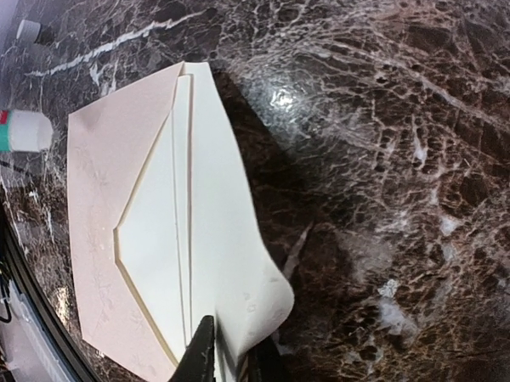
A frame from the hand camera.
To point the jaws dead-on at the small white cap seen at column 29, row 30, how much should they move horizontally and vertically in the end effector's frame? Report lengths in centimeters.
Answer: Move the gripper 22 centimeters to the left and 13 centimeters up.
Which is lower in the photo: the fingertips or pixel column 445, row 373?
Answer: In the photo, pixel column 445, row 373 appears lower than the fingertips.
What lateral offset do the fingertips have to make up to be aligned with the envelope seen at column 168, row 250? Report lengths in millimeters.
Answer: Estimate: 26 millimeters to the left.
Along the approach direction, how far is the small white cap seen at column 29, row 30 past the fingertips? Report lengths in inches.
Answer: Something like 9 inches.
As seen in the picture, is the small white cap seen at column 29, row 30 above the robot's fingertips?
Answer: Yes.
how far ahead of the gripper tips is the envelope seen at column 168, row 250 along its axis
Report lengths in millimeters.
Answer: The envelope seen at column 168, row 250 is 30 millimeters ahead.
